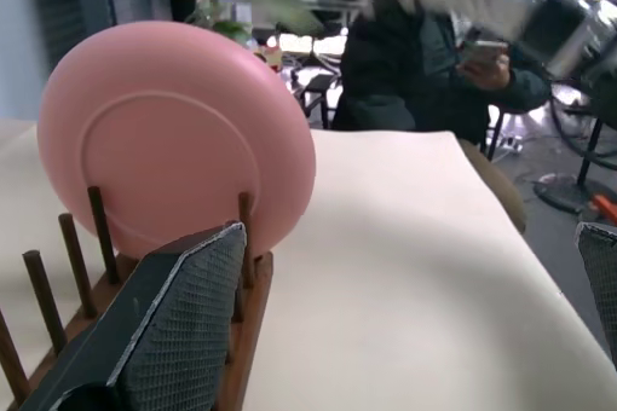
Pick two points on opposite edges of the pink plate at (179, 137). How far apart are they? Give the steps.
Actual size: about 17.8 cm
Endpoints: (39, 142), (310, 134)
Size in the image = sqrt((310 - 39)^2 + (142 - 134)^2) = 271 px
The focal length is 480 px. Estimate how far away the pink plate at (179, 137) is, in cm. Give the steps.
Depth = focal length * actual size / size in the image = 480 * 17.8 / 271 = 31.5 cm
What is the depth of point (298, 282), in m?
0.389
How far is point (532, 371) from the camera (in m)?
0.325
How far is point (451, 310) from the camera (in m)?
0.376
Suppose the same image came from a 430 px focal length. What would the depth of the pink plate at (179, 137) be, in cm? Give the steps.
Depth = focal length * actual size / size in the image = 430 * 17.8 / 271 = 28.2 cm
